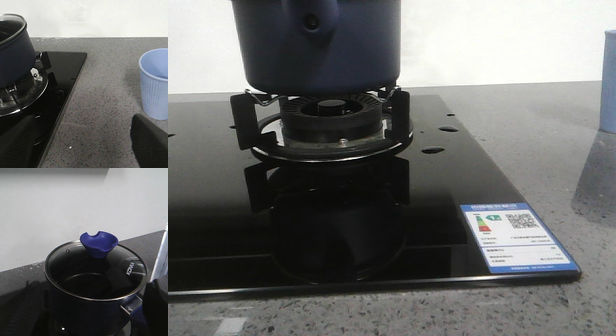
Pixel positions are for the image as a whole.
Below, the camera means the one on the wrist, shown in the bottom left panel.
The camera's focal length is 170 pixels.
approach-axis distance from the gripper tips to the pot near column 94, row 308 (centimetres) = 9.2
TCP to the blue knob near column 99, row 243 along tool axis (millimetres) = 164
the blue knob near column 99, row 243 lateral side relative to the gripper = right
